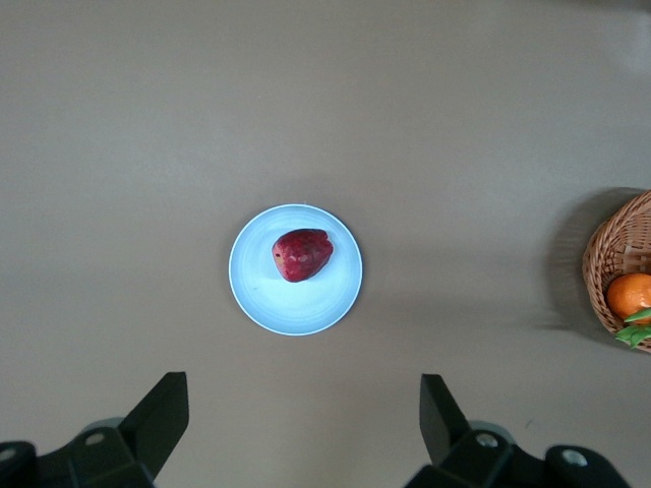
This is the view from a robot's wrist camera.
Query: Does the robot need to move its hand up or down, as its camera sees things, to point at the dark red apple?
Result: up
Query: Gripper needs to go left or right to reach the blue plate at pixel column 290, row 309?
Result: left
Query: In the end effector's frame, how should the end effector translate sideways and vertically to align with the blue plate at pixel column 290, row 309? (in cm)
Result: left 5.0, down 7.1
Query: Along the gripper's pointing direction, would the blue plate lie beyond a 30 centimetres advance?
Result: Yes.
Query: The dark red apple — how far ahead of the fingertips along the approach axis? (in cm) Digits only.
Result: 36.3
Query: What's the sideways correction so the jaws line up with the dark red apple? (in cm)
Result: left 2.6
